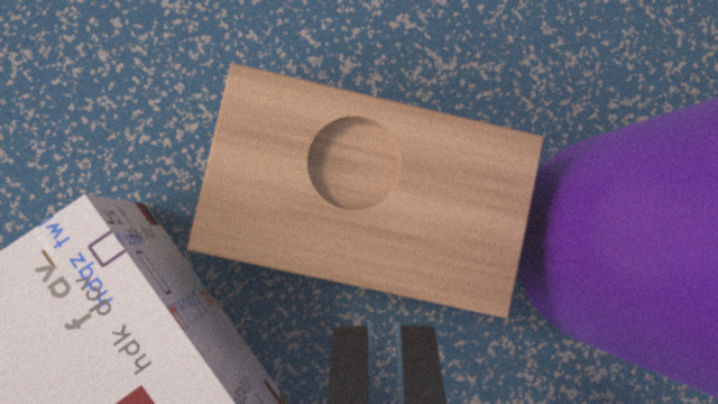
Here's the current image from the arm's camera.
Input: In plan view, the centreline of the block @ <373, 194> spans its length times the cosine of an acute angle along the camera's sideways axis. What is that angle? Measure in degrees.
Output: 12 degrees
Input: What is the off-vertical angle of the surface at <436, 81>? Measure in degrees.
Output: 90 degrees
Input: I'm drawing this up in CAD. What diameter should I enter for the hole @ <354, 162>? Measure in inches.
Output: 0.9 inches
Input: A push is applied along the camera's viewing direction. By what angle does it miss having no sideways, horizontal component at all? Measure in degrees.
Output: 5 degrees
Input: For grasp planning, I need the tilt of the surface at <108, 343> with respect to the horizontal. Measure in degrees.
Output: 0 degrees
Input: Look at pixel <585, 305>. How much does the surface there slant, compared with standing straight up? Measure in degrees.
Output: 0 degrees
